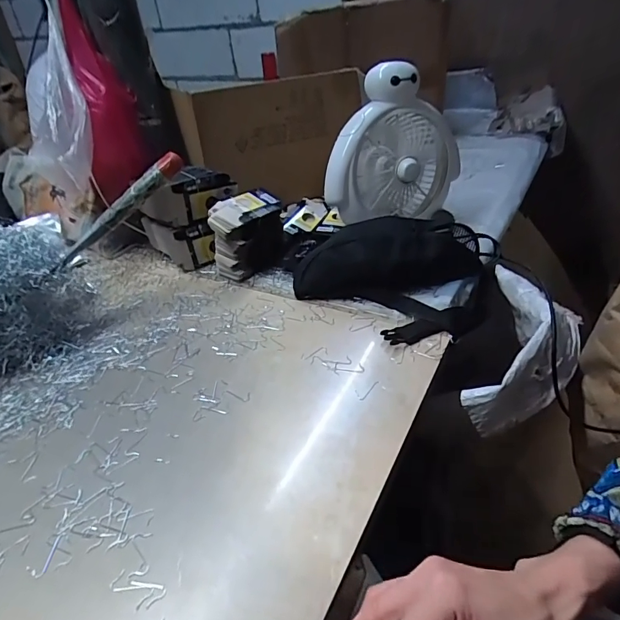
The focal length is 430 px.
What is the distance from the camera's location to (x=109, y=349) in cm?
57.7

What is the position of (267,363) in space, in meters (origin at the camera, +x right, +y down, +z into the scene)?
(-0.052, 0.067, 0.528)

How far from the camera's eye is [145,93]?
719 millimetres

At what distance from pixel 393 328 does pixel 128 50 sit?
24.28 inches

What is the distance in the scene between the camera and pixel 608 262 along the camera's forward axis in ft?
5.12

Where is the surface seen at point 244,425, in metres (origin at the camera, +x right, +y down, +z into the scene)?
(-0.070, 0.123, 0.452)

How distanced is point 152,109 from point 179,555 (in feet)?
2.27

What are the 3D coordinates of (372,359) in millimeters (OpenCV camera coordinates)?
(77, 61, 525)

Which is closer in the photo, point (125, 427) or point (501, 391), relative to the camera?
point (125, 427)

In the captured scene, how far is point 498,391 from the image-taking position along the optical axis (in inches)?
20.28

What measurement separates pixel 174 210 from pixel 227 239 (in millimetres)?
102

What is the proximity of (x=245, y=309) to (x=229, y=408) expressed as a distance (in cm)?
18.8

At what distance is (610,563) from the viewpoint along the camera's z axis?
0.28 m

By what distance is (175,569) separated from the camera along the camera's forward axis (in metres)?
0.34

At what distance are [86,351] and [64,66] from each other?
0.43m

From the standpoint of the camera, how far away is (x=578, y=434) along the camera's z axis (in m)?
1.01

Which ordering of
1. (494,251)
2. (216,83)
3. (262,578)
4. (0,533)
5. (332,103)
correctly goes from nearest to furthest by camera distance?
(262,578) → (0,533) → (494,251) → (332,103) → (216,83)

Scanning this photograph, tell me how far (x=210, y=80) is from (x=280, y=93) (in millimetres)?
1473

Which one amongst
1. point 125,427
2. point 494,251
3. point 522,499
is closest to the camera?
point 125,427

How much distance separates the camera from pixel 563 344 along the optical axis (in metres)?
0.56

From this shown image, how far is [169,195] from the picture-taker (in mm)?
671

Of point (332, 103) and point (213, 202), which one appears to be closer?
point (213, 202)

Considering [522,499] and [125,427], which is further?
[522,499]
